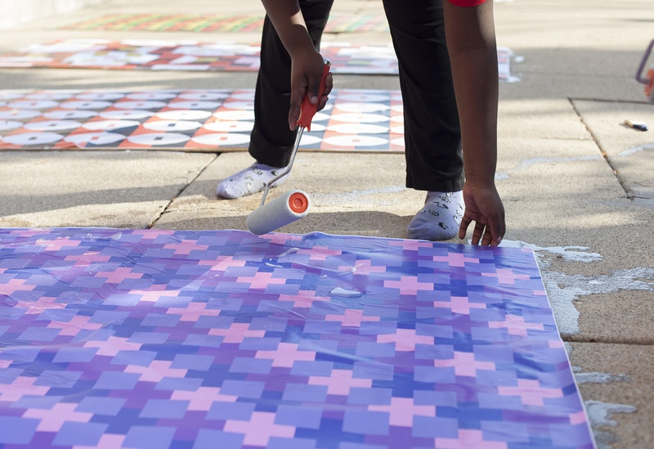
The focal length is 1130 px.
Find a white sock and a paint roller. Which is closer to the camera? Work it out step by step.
White sock: pixel (249, 181), depth ≈ 226.5 cm
Paint roller: pixel (294, 197), depth ≈ 191.1 cm
Depths: 191.1 < 226.5
Closer to the camera: paint roller
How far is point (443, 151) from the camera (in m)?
2.070
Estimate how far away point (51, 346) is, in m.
1.628
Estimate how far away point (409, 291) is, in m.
1.790
